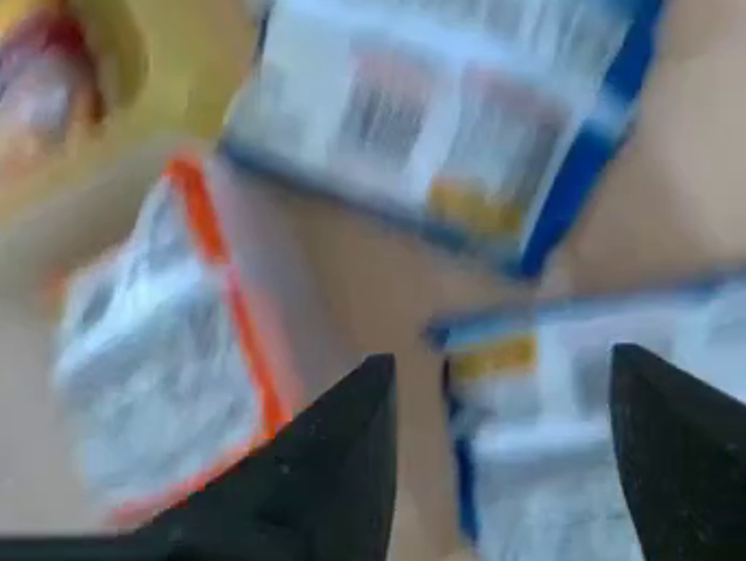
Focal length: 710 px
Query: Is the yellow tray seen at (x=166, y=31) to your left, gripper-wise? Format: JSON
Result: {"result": true}
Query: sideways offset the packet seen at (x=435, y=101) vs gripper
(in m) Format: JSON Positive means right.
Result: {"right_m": -0.009}
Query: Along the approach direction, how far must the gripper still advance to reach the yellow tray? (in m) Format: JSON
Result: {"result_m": 0.172}
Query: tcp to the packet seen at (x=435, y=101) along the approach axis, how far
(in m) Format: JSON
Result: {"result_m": 0.147}
